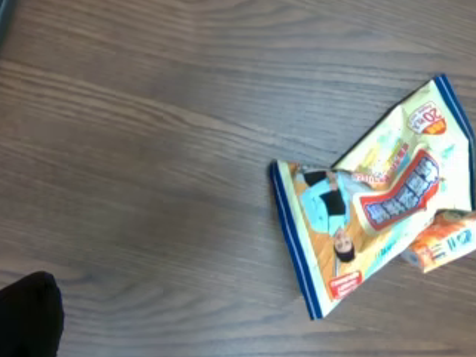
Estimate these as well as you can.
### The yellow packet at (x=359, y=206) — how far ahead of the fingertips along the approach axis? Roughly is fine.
11 in more.

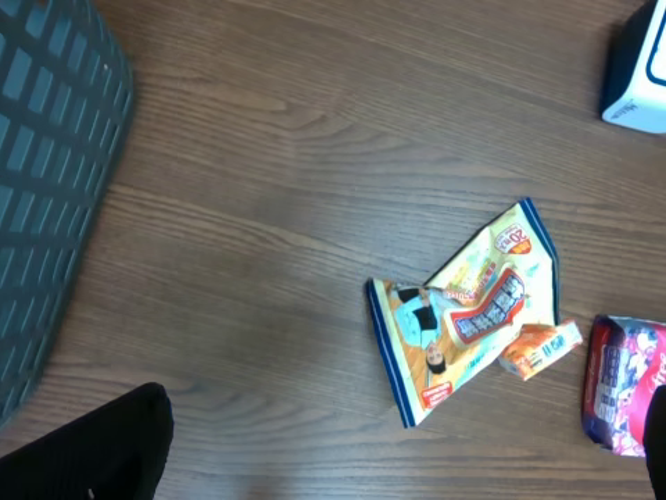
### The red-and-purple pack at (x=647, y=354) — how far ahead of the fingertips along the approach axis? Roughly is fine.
11 in more.

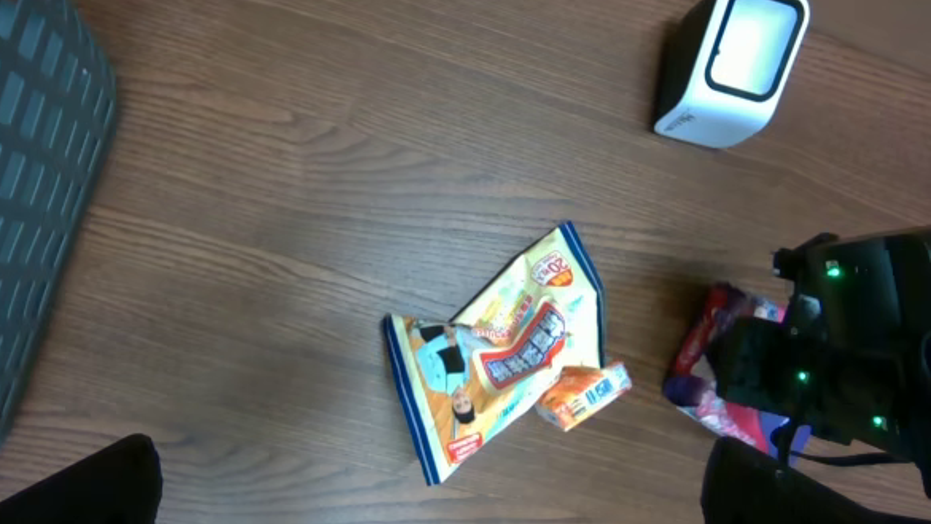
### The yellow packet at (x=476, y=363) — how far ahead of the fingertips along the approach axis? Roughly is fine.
11 in more.

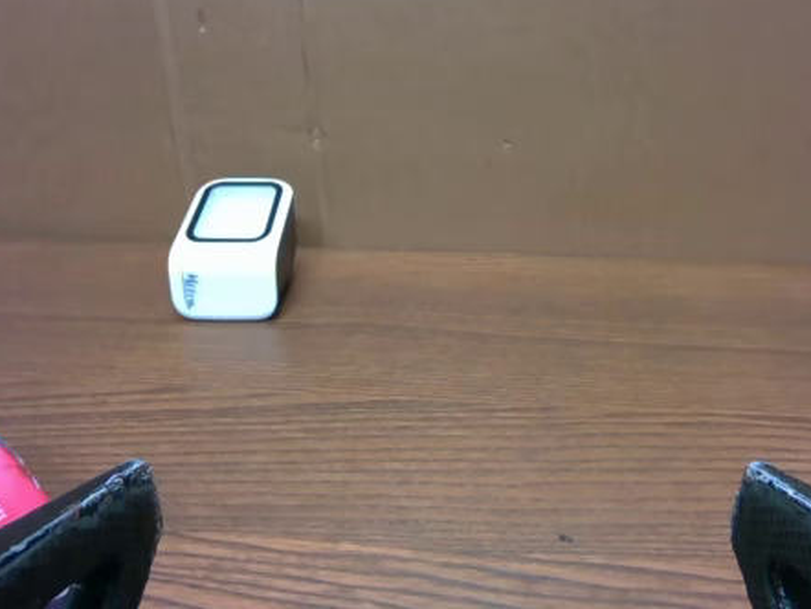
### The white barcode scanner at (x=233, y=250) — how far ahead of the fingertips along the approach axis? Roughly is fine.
15 in more.

